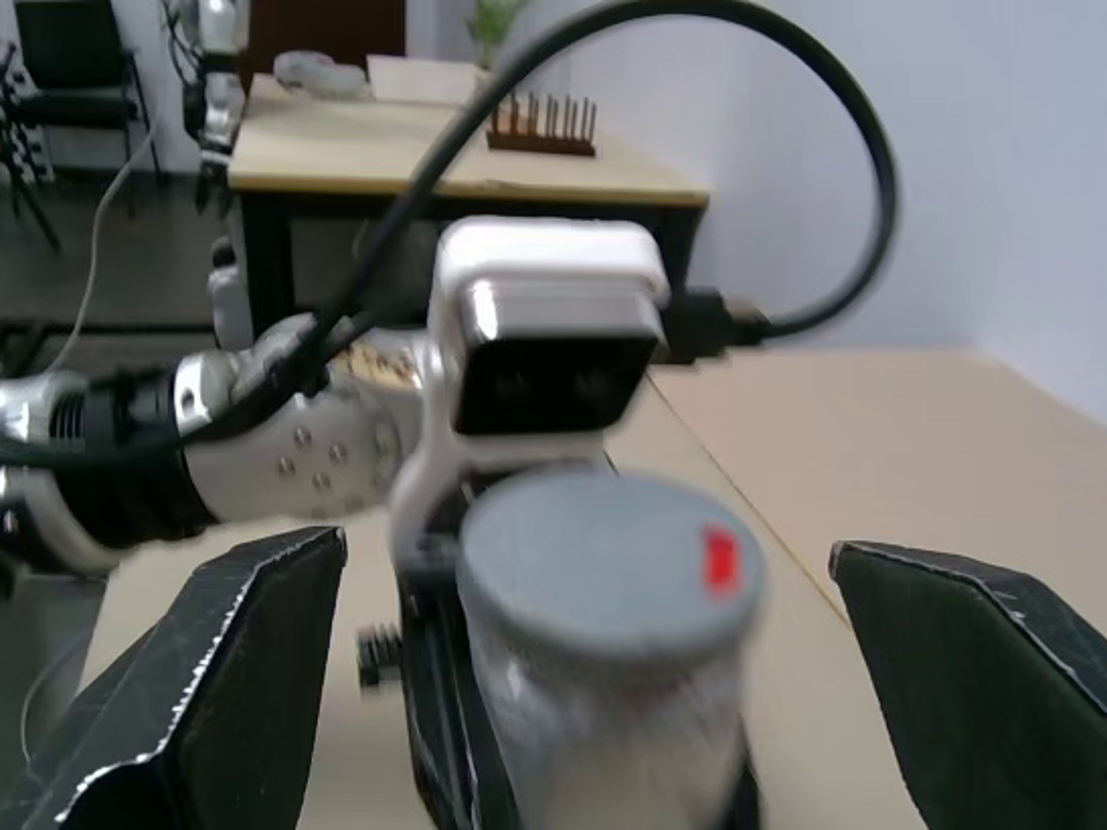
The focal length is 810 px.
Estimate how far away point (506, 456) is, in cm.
19.0
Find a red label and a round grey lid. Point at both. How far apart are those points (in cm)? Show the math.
Red label: at (721, 545), depth: about 12.2 cm
Round grey lid: at (589, 567), depth: about 11.6 cm
Gap in the image plane: about 2.1 cm
Depth gap = 12.2 - 11.6 = 0.6 cm
Straight-line distance = sqrt(gap in the image plane^2 + depth gap^2) = sqrt(2.1^2 + 0.6^2) = 2.2 cm
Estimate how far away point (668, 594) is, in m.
0.113
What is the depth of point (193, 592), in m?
0.074
